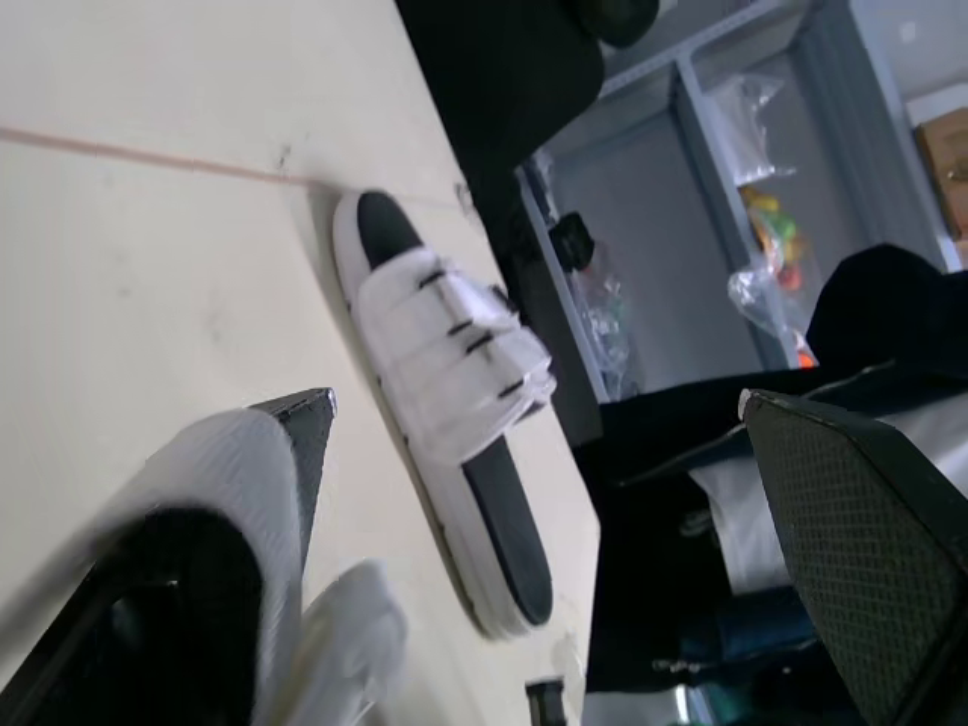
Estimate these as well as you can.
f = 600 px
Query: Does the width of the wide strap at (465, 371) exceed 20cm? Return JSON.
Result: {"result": false}
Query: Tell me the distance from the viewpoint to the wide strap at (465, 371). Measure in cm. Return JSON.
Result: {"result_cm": 29.5}
